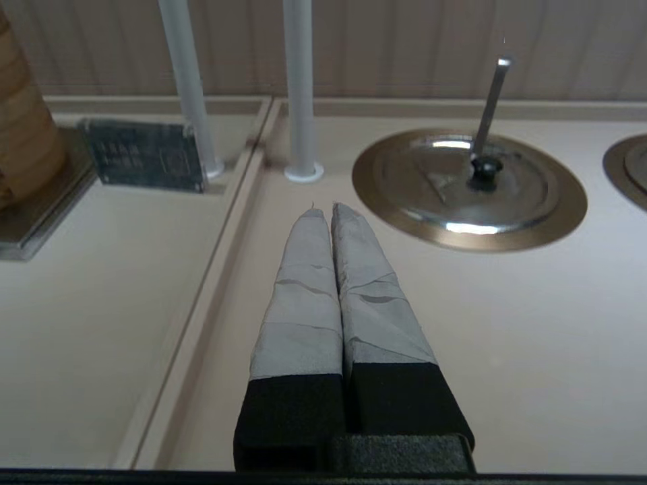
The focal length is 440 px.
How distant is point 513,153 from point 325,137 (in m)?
0.29

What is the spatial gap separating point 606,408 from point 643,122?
0.56 m

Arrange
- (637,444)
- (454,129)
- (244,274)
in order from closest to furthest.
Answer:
(637,444) → (244,274) → (454,129)

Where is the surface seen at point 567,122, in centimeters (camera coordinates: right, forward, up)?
(40.3, 75.9, 19.9)

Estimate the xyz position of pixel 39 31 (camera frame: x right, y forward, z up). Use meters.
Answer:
(-0.512, 0.753, 0.380)

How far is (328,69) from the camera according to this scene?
0.77 metres

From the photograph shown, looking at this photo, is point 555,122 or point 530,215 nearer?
point 530,215

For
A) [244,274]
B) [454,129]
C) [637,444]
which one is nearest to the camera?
[637,444]

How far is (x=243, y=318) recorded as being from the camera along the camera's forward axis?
0.44 meters

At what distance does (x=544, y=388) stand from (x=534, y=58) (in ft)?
1.85

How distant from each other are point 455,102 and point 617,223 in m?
0.33

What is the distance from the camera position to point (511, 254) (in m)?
0.52

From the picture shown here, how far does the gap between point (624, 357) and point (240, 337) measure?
35.3 cm

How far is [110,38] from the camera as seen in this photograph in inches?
29.64

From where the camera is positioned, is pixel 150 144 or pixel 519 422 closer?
pixel 519 422

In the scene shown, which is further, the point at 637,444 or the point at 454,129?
the point at 454,129

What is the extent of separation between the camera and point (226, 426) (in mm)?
349

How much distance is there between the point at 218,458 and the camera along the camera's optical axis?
0.34m

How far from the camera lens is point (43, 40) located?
0.76 m

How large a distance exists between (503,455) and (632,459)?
0.309 feet

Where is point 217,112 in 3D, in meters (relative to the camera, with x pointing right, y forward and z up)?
(-0.195, 0.792, 0.238)

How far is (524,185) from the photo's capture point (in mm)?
604

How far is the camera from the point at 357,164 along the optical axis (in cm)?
65.7
